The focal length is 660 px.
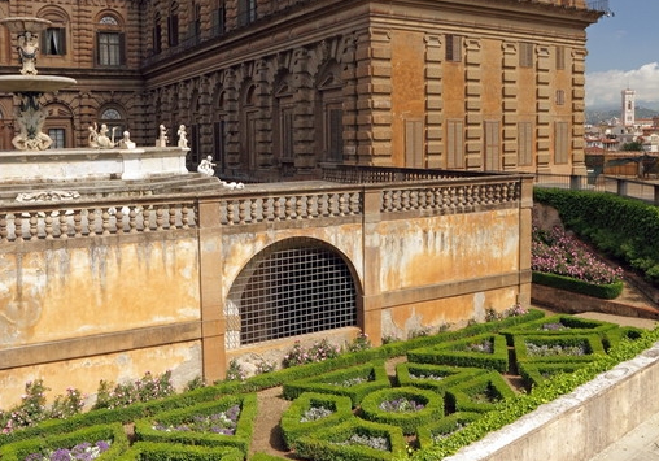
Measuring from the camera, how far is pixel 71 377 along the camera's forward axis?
1181 centimetres

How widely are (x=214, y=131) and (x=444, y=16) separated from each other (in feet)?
57.2

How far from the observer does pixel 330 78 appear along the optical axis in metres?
27.4

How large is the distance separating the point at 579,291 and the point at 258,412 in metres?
10.4

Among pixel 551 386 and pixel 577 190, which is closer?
pixel 551 386

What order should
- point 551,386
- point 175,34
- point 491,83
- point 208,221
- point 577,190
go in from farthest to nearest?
point 175,34
point 491,83
point 577,190
point 208,221
point 551,386

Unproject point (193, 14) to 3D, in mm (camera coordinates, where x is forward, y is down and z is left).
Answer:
(41427, -13675, 8606)

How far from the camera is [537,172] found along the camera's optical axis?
1182 inches

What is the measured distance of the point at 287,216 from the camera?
1364cm

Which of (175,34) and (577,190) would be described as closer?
(577,190)

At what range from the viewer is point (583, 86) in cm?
3134

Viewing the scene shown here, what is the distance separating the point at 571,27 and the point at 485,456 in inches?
1098

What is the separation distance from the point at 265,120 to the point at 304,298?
19.3 m

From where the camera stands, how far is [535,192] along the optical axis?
22.8 meters

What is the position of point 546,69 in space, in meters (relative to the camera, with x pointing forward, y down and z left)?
(29.74, -7.29, -9.84)

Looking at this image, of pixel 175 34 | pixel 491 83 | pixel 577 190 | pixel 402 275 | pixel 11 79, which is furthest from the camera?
pixel 175 34

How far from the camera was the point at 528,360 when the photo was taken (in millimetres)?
13296

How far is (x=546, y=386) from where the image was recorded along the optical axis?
8.87 m

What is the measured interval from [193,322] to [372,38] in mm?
15058

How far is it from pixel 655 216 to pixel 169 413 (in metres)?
14.9

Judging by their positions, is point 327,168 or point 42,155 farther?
point 327,168

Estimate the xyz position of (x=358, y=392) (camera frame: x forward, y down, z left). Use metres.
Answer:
(11.98, 2.88, -0.52)

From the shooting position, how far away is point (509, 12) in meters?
27.8
